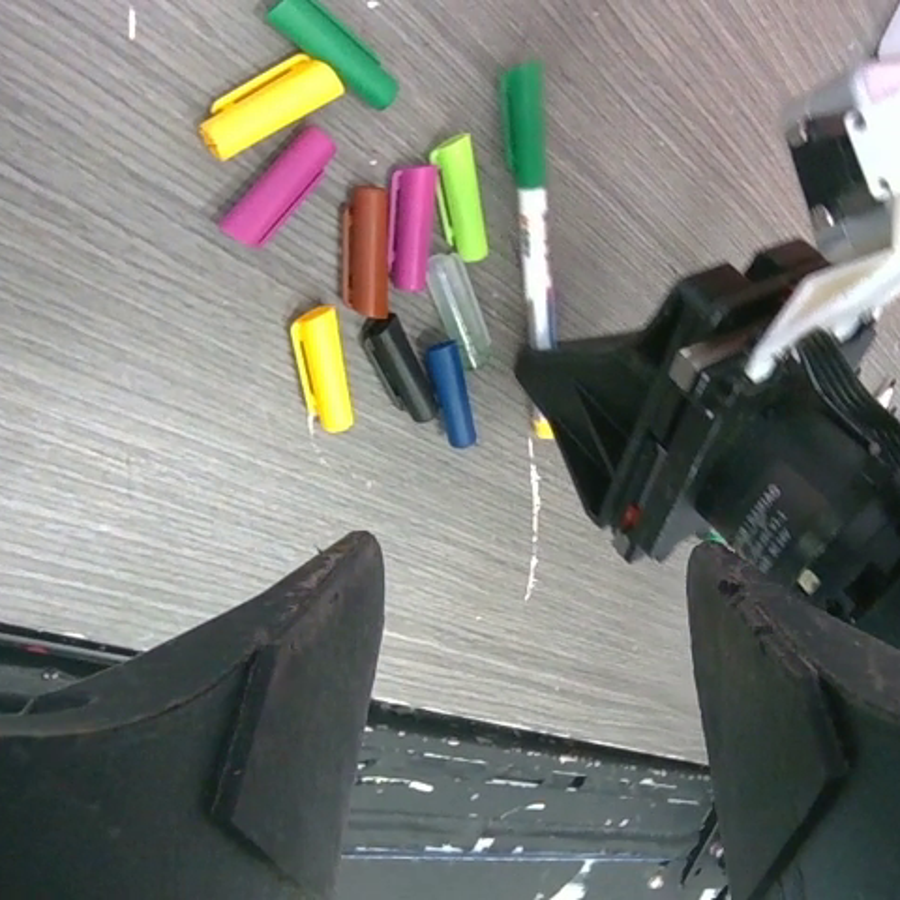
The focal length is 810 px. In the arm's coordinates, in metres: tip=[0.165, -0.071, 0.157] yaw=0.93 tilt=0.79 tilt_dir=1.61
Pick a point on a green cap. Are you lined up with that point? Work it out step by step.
Green cap: pixel (520, 79)
Going straight down, the gripper lands at: (248, 364)
Offset right in the picture ≈ 0.099 m
Offset up in the picture ≈ 0.084 m
Picture right, in the arm's axes = (cos(yaw), sin(yaw)) = (cos(0.93), sin(0.93)) = (0.598, 0.802)
Picture up, in the arm's axes = (-sin(yaw), cos(yaw)) = (-0.802, 0.598)
Move = offset right × picture right + offset up × picture up = 0.099 × (0.598, 0.802) + 0.084 × (-0.802, 0.598) = (-0.008, 0.130) m
Target = tip + move = (0.165, -0.071) + (-0.008, 0.130) = (0.157, 0.059) m
Distance to move = √((-0.008)² + 0.130²) = 0.130 m
Lined up (within 0.02 m)? 0.130 ≥ 0.02, so no
